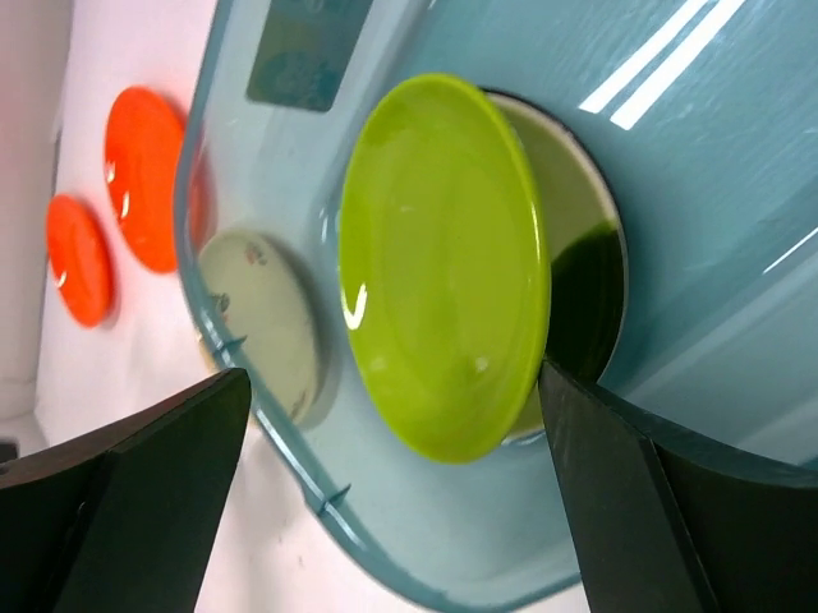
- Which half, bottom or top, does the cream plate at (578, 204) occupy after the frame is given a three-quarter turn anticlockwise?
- bottom
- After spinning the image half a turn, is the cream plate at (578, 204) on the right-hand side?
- no
